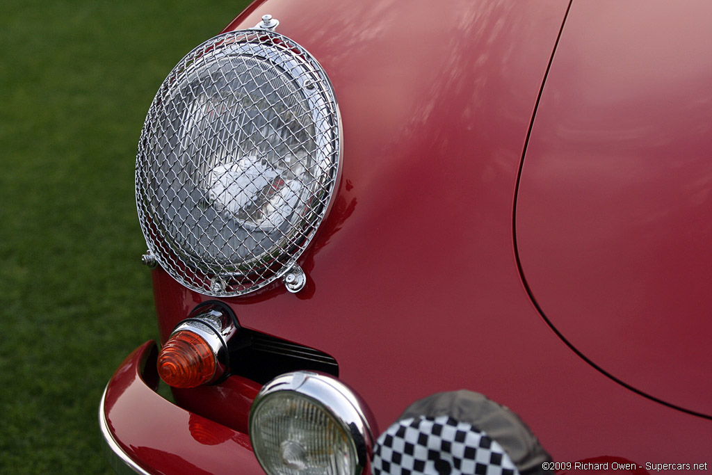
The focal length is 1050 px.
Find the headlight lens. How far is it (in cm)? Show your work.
Position in the image: (236, 162)
Edges: (204, 293), (270, 32)
Size in the image = √((270 - 204)² + (293 - 32)²) = 269 px
Actual size ≈ 19.5 cm
Distance from the camera = focal length · actual size / size in the image = 1050 · 19.5 / 269 = 76.1 cm
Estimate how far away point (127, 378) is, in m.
0.815
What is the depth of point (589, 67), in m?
0.721
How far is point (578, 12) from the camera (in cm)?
73.9
